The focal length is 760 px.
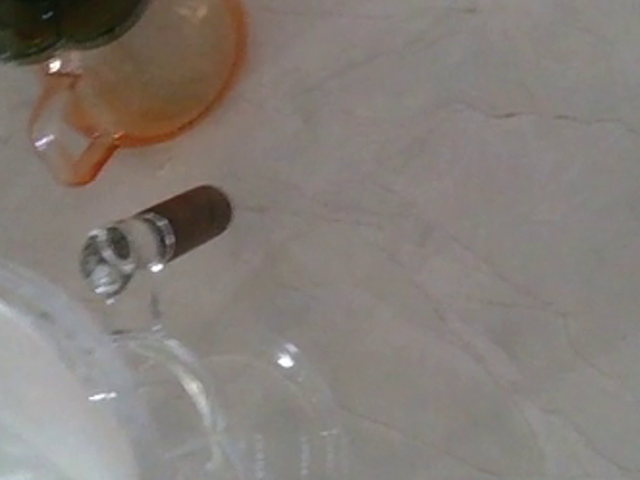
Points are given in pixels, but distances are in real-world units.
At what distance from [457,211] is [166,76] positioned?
0.507 feet

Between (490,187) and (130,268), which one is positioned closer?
(130,268)

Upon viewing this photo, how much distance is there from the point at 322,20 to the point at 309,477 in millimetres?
209

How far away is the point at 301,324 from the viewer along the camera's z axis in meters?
0.327

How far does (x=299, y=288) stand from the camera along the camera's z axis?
1.088ft

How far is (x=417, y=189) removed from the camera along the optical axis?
0.332 metres

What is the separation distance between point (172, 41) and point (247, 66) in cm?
4.2

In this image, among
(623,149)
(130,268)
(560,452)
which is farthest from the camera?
(623,149)

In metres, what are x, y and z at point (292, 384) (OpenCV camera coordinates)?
(-0.012, 0.061, 0.321)

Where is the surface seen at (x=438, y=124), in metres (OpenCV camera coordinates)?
(0.052, -0.051, 0.338)

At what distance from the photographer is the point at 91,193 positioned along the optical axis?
1.191 feet

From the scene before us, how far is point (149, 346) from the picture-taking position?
33.2cm

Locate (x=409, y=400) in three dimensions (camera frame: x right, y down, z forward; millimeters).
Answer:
(36, 65, 311)

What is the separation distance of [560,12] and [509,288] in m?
0.127

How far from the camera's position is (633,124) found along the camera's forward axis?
1.054 ft

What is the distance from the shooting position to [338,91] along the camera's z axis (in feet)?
1.152

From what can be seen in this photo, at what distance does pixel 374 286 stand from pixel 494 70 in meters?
0.110

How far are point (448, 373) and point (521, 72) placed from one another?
0.136 metres

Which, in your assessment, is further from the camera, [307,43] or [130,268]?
[307,43]

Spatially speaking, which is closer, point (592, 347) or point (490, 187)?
point (592, 347)

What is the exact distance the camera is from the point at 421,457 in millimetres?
304

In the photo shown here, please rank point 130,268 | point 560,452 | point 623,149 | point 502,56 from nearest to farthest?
point 130,268, point 560,452, point 623,149, point 502,56

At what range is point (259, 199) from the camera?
0.345 meters
